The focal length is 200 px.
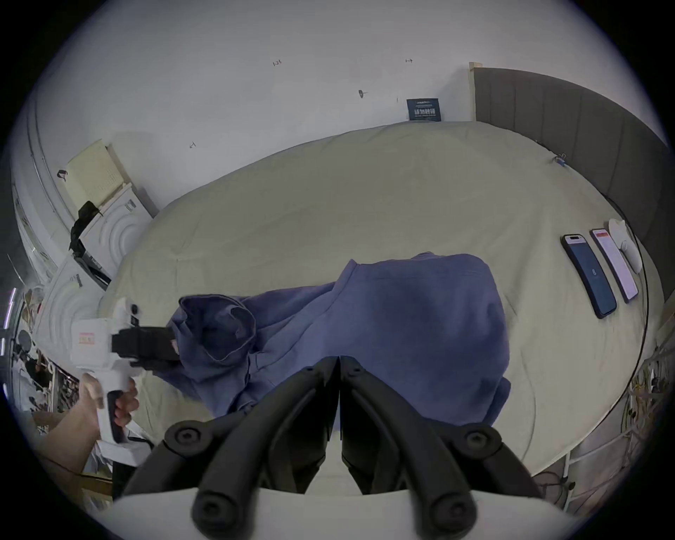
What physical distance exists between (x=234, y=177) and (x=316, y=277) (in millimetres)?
830

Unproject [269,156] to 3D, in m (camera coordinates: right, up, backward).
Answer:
(-0.347, 0.584, -0.878)

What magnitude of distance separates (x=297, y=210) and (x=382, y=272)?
0.857 feet

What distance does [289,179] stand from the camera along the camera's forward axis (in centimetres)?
50.5

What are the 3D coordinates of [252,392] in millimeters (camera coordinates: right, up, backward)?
(-85, -123, -166)

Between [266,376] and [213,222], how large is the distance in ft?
1.541

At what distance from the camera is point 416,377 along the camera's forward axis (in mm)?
124

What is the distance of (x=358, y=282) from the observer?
17.6 centimetres

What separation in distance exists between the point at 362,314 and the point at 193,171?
1.370 meters

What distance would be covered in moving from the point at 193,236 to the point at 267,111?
0.755 metres

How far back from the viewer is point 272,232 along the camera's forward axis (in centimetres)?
34.9

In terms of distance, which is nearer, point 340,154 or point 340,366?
point 340,366

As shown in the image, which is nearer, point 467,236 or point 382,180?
point 467,236

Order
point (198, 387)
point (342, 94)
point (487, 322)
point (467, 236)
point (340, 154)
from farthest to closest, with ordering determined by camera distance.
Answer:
point (342, 94), point (340, 154), point (467, 236), point (198, 387), point (487, 322)

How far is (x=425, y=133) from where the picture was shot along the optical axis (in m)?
0.553

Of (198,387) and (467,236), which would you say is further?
(467,236)

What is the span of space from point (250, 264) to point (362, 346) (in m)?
0.238

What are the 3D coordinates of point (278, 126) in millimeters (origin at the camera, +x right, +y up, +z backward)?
(-302, 732, -818)

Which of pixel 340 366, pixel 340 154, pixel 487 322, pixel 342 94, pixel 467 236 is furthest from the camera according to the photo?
pixel 342 94

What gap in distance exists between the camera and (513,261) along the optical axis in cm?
19.2

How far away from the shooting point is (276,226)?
0.357 meters

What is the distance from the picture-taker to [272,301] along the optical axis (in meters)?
0.214

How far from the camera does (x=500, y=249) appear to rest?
0.685 ft
